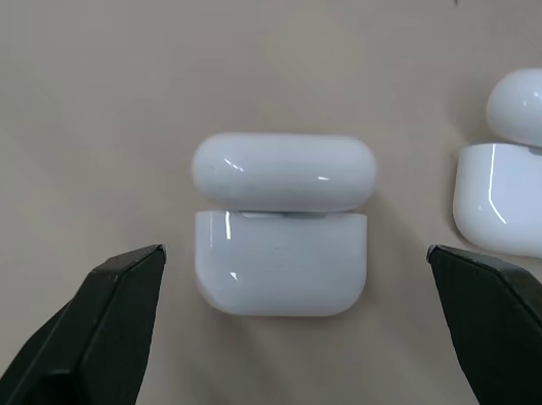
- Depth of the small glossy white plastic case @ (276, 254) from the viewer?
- approx. 10.7 centimeters
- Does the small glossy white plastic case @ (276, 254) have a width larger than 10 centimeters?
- no
